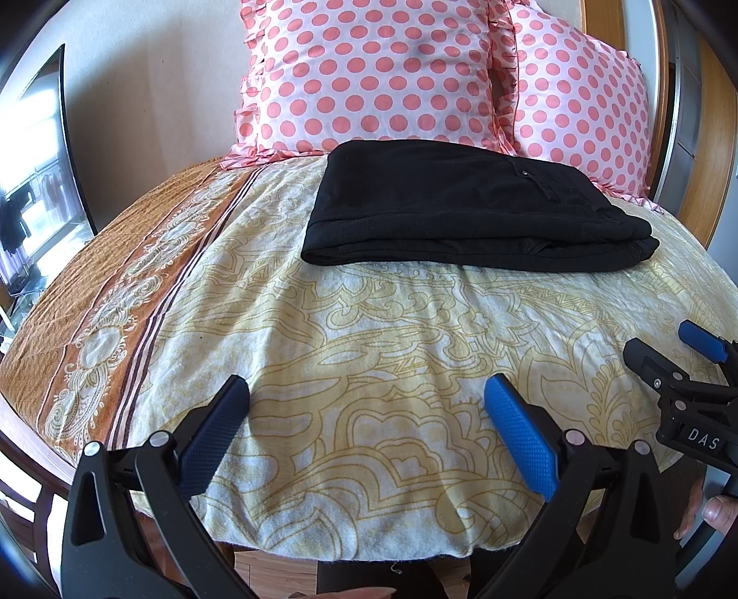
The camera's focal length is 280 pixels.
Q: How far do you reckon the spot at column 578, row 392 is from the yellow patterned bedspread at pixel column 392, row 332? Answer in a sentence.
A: The direct distance between the spot at column 578, row 392 and the yellow patterned bedspread at pixel column 392, row 332 works out to 4.0 inches.
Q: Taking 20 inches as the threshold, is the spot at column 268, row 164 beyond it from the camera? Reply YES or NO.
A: NO
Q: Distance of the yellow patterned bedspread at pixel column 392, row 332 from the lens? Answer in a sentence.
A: The camera sees the yellow patterned bedspread at pixel column 392, row 332 at a depth of 5.5 inches.
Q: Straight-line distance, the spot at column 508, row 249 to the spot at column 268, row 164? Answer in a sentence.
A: From the spot at column 508, row 249 to the spot at column 268, row 164 it is 14.7 inches.
